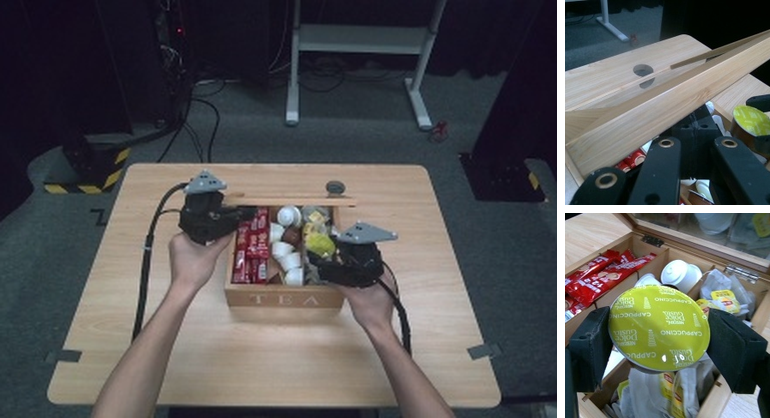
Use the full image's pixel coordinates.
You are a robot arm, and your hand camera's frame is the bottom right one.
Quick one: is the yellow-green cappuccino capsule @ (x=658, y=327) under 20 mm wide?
Nope
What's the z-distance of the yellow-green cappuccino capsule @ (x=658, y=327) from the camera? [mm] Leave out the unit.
82
